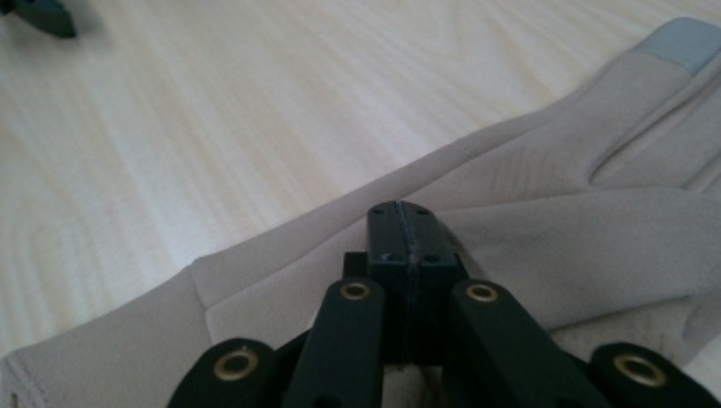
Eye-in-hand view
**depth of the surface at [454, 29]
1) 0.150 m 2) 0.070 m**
1)

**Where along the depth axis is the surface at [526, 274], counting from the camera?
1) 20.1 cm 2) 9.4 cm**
2)

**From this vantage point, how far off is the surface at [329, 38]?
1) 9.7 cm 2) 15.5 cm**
2)

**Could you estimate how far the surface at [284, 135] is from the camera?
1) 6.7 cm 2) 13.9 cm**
2)

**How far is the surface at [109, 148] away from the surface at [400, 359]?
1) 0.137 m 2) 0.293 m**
1)

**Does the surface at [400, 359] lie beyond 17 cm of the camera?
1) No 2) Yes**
1)

